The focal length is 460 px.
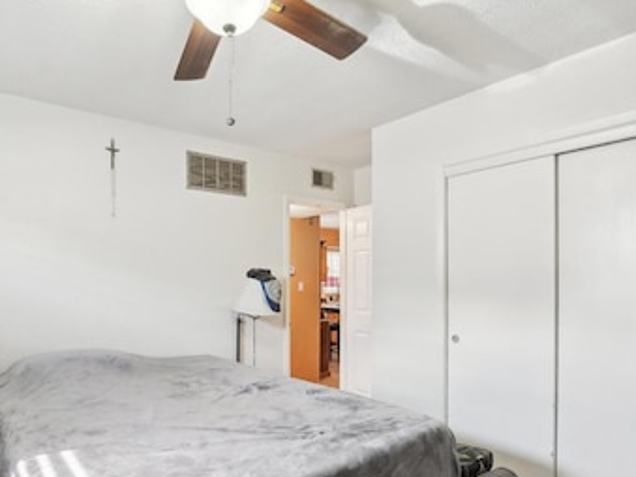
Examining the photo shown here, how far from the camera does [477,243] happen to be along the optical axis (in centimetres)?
304

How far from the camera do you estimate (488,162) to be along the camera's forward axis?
3020 millimetres

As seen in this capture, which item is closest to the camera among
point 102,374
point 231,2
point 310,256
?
point 231,2

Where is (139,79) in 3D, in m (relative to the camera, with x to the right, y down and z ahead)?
(-1.06, -0.92, 2.64)

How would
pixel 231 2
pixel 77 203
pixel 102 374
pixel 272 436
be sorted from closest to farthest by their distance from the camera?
1. pixel 231 2
2. pixel 272 436
3. pixel 102 374
4. pixel 77 203

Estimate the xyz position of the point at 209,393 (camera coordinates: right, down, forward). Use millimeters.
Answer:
(-592, 831, 2325)

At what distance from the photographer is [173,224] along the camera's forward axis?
11.3ft

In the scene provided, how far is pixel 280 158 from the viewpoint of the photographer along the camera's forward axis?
4228 mm

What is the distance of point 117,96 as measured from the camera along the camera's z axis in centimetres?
286

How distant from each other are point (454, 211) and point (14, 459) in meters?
2.78

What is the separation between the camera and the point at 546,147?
9.10 ft

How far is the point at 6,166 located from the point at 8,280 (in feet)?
2.36

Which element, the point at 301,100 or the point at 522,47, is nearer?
the point at 522,47

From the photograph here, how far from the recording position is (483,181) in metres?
3.05

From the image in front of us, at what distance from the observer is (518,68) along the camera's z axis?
281 cm

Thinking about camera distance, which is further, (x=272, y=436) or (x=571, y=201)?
(x=571, y=201)

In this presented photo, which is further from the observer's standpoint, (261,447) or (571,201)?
(571,201)

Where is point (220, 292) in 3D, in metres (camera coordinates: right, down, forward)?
(-0.83, 0.45, 3.69)

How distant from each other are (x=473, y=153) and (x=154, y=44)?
6.64ft

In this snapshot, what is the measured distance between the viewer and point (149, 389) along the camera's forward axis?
2.35 metres

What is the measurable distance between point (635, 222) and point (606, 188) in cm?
22

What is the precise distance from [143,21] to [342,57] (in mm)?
927

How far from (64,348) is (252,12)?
2.48 m
